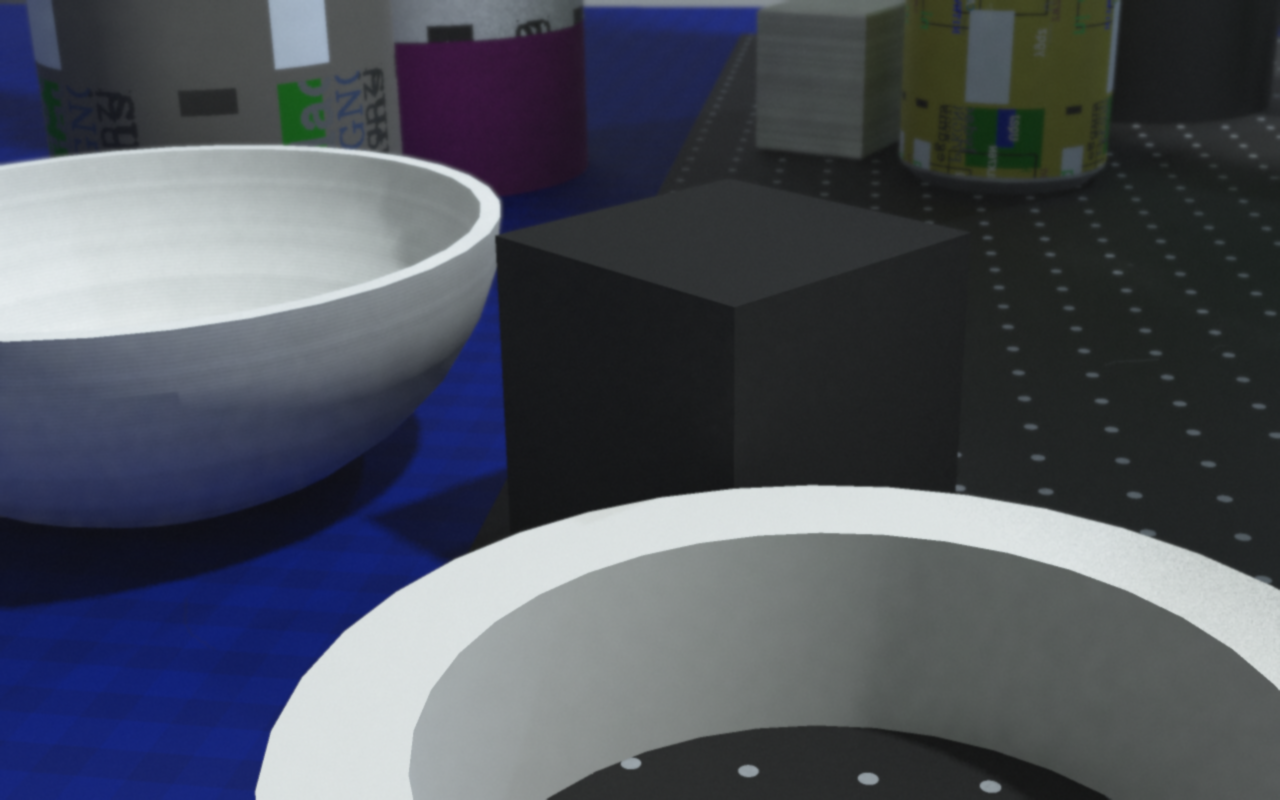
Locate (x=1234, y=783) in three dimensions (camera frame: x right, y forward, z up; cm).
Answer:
(5.5, 15.0, -3.6)

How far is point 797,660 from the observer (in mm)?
178

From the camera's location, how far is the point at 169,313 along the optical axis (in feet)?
0.941

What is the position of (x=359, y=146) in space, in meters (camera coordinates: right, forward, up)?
(-0.057, 0.328, 0.052)

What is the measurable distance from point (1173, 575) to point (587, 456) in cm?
7.7

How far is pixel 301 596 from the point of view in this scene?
213mm

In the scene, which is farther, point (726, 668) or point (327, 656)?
point (726, 668)

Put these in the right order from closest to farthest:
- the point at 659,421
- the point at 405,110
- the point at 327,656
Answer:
the point at 327,656
the point at 659,421
the point at 405,110

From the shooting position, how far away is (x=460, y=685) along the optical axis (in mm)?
151

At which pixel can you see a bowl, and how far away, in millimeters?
[232,374], 200 millimeters

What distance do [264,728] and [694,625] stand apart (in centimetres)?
5.1

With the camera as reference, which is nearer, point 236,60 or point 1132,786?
point 1132,786

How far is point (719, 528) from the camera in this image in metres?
0.174

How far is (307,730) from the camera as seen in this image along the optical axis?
0.138m

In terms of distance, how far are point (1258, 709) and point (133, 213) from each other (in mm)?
214

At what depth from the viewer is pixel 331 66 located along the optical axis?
0.317m

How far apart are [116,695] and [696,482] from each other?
73mm

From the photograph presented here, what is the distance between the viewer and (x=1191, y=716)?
0.509 feet
